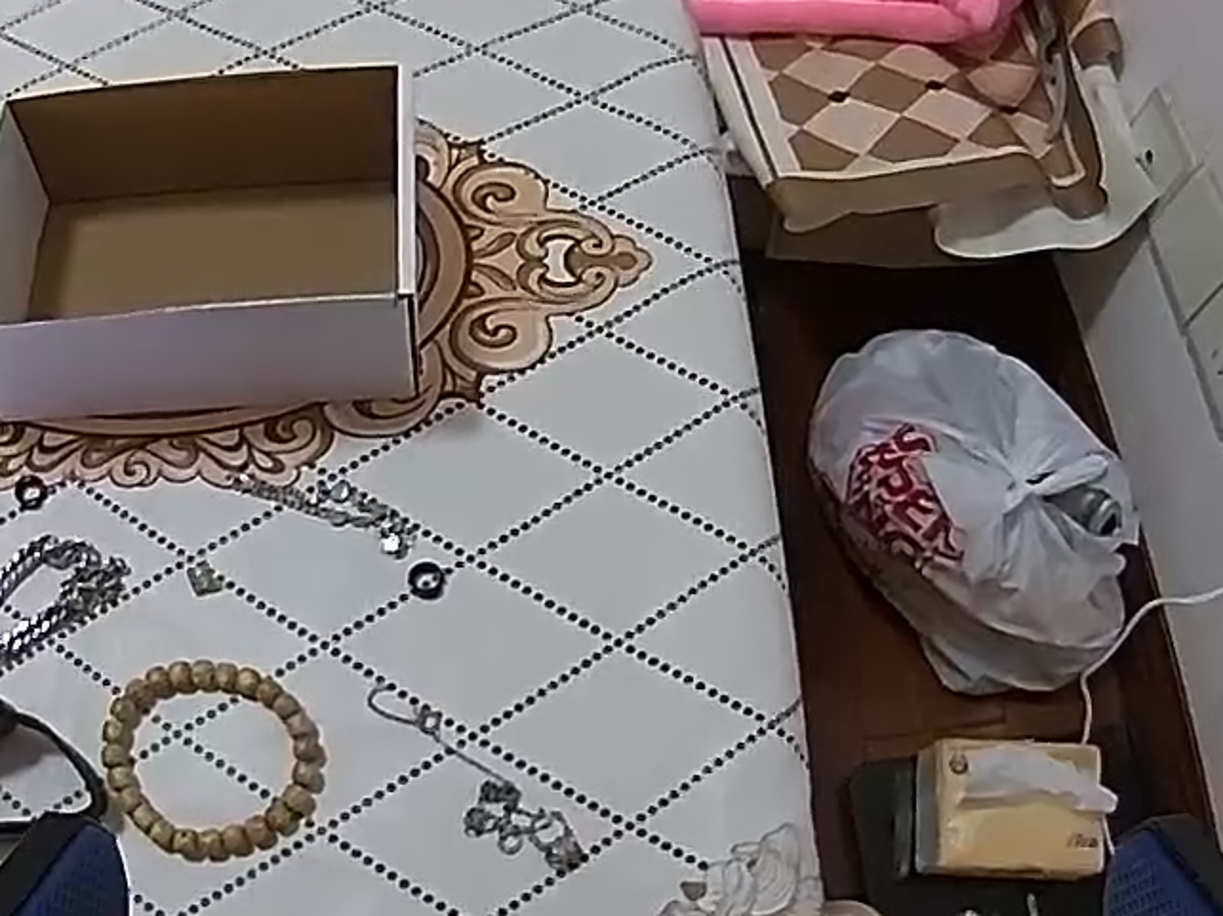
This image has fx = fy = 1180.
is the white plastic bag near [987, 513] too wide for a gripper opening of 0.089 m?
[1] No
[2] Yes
[2]
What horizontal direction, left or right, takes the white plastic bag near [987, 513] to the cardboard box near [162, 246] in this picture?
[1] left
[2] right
[1]
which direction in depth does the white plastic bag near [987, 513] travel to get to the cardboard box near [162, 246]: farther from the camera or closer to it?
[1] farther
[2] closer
[2]
